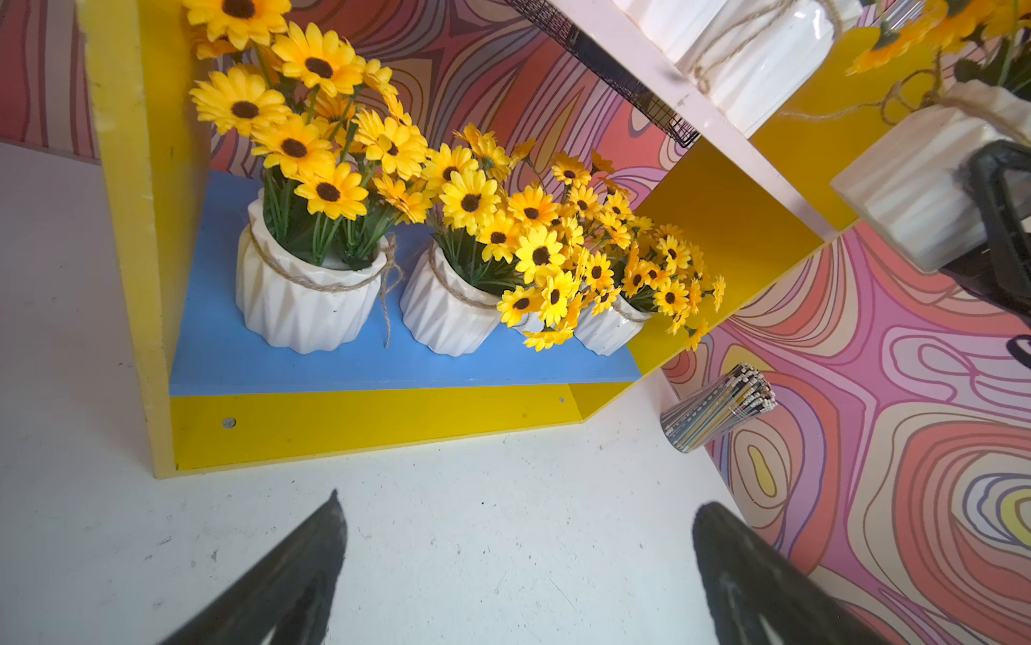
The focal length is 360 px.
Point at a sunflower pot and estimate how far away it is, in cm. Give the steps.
Location: (449, 314)
Edge pixels: (410, 277), (483, 341)
Apparent size = √((483 − 410)² + (341 − 277)²) = 97 px
Real size ≈ 8.2 cm
Depth = focal length × real size / apparent size = 360 × 8.2 / 97 = 30.4 cm
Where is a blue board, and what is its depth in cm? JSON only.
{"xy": [227, 361], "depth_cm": 23.5}
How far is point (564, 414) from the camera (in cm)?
56.9
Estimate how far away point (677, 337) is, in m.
0.472
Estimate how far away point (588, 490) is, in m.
0.520
